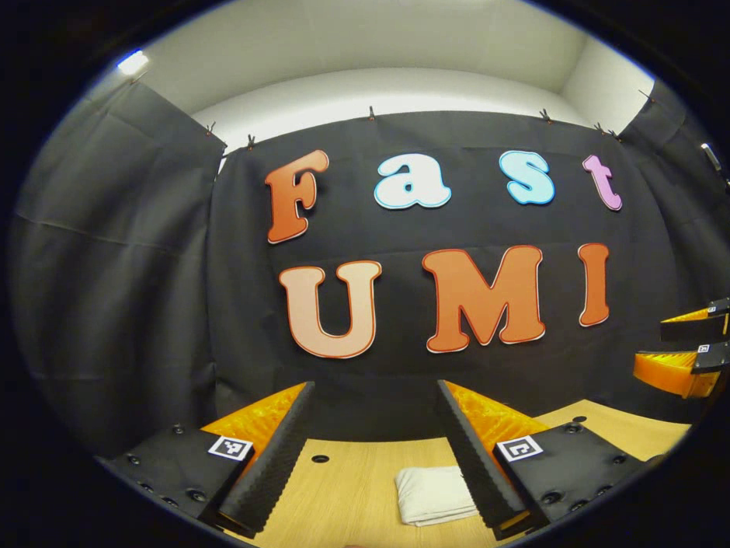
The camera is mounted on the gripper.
Input: How far from the camera would you say the spot at 228,392 is?
Output: 697mm from the camera.
Input: What's the depth to the spot at 418,113?
Output: It's 777mm away.
Input: How far does the spot at 327,152 lie from the point of view of this shot?
Output: The spot at 327,152 sits about 820mm away.
